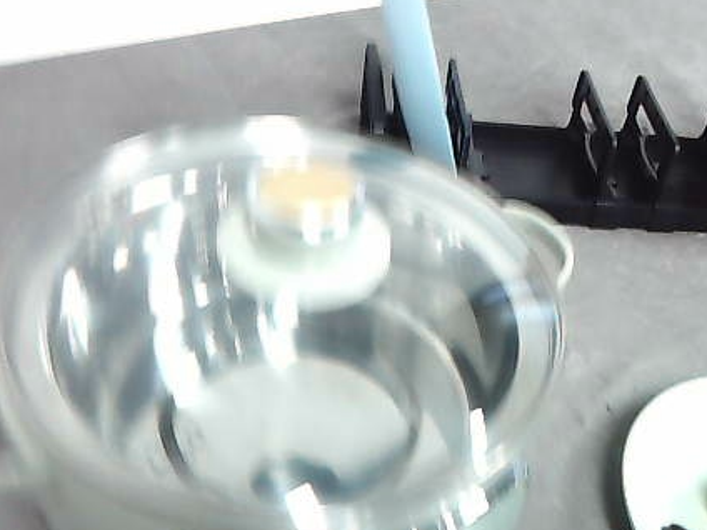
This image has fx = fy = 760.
The breadth of the lid located at (277,255) is about twenty-three centimetres.
The depth at the lid located at (277,255) is thirty centimetres.
